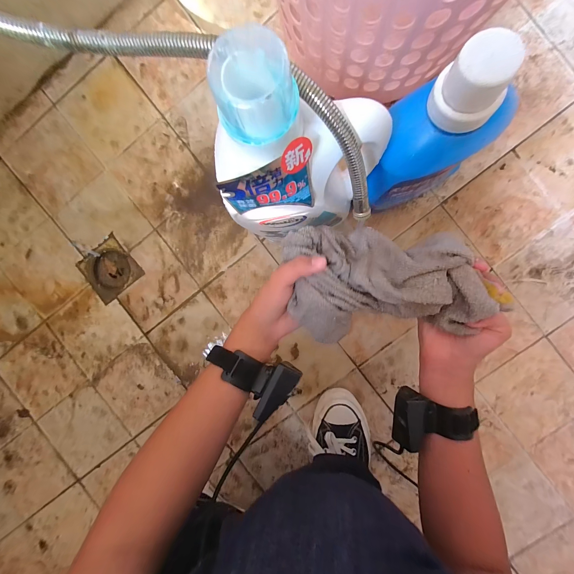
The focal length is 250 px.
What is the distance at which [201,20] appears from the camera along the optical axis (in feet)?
1.491

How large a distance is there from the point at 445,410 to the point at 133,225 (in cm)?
59.1

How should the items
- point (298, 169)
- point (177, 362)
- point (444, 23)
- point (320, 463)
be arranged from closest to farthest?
point (298, 169) → point (444, 23) → point (320, 463) → point (177, 362)

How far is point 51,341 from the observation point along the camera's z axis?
20.18 inches

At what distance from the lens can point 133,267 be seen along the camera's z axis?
501mm

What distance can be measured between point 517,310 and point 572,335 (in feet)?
0.348

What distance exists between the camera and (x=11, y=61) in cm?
43.7

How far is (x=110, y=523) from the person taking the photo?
22.1cm

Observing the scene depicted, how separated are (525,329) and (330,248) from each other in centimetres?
43.9

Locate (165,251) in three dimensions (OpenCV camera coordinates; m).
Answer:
(-0.239, -0.070, 0.499)

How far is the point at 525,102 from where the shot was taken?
432 mm

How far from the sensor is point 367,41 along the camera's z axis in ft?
0.979

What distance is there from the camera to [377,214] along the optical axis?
1.520 feet

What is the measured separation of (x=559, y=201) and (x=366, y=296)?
44.4 cm

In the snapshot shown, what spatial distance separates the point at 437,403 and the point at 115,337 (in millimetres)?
564

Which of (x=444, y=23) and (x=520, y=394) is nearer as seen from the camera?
(x=444, y=23)

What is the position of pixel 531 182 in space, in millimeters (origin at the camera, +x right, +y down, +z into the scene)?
(427, -183, 442)

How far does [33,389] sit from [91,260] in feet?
0.942

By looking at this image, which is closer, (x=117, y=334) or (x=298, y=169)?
(x=298, y=169)

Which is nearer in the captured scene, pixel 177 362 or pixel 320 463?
pixel 320 463

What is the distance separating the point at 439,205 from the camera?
17.90 inches

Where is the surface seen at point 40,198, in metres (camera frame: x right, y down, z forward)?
(-0.481, -0.172, 0.494)

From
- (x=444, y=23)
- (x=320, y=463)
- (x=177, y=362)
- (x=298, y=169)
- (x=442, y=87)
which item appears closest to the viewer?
(x=298, y=169)
